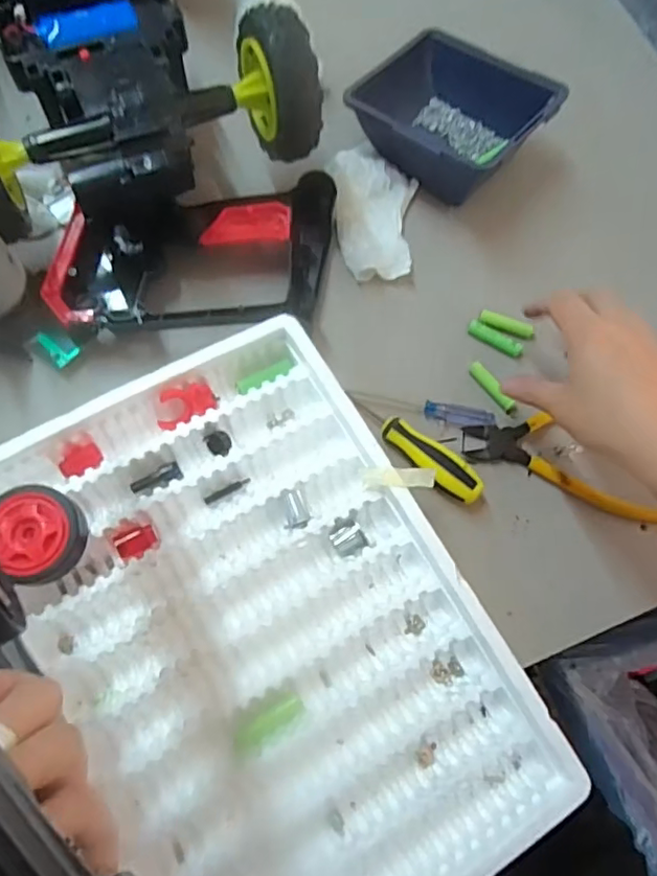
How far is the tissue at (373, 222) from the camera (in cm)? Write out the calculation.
Opposite edges: (368, 144), (386, 281)
True size ≈ 11.3 cm
Apparent size = sqrt((386 - 368)^2 + (281 - 144)^2) = 138 px
Focal length ≈ 600 px
Distance from the camera = focal length * true size / apparent size = 600 * 11.3 / 138 = 49.1 cm
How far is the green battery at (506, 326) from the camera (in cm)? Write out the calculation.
Opposite edges: (479, 316), (534, 334)
True size ≈ 4.5 cm
Apparent size = sqrt((534 - 479)^2 + (334 - 316)^2) = 58 px
Distance from the camera = focal length * true size / apparent size = 600 * 4.5 / 58 = 46.6 cm
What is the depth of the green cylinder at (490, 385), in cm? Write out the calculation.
Opposite edges: (470, 364), (515, 411)
True size ≈ 4.8 cm
Apparent size = sqrt((515 - 470)^2 + (411 - 364)^2) = 65 px
Distance from the camera = focal length * true size / apparent size = 600 * 4.8 / 65 = 44.3 cm
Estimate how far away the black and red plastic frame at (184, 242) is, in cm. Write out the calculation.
Opposite edges: (52, 260), (329, 251)
True size ≈ 20.7 cm
Apparent size = sqrt((329 - 52)^2 + (260 - 251)^2) = 277 px
Distance from the camera = focal length * true size / apparent size = 600 * 20.7 / 277 = 44.8 cm
